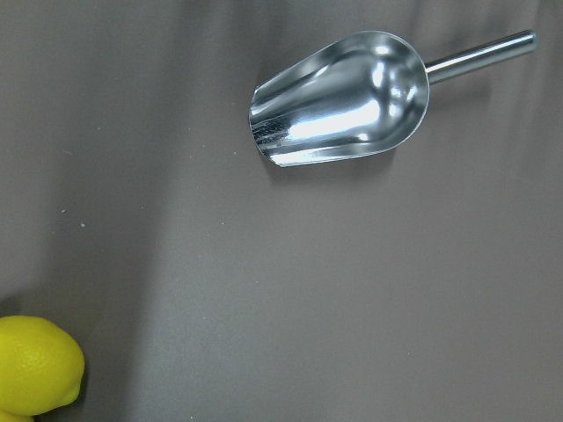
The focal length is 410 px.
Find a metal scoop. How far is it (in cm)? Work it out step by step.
Position in the image: (350, 101)
Edge pixels: (367, 31), (416, 129)
Size in the image = √((416 − 367)² + (129 − 31)²) = 110 px
Actual size ≈ 8.7 cm
Depth = focal length × actual size ÷ size in the image = 410 × 8.7 ÷ 110 = 32.4 cm
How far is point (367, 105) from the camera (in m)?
0.342
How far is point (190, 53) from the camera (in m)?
0.346
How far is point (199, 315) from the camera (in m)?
0.364
